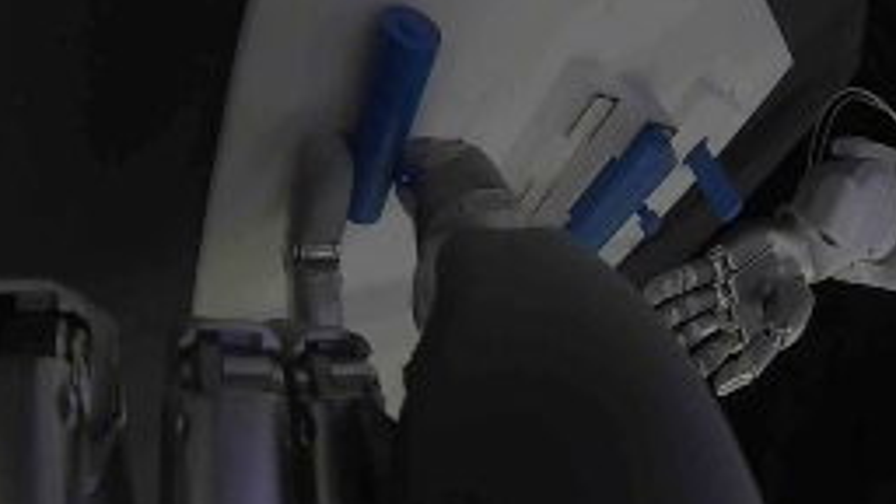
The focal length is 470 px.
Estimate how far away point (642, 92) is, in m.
0.175
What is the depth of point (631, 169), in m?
0.170
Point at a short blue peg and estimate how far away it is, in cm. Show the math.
Location: (390, 110)
Endpoints: (361, 221), (415, 7)
Apparent size = √((415 - 361)² + (221 - 7)²) = 221 px
Physical size ≈ 5.5 cm
Depth = focal length × physical size / apparent size = 470 × 5.5 / 221 = 11.7 cm
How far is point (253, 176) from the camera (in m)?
0.121
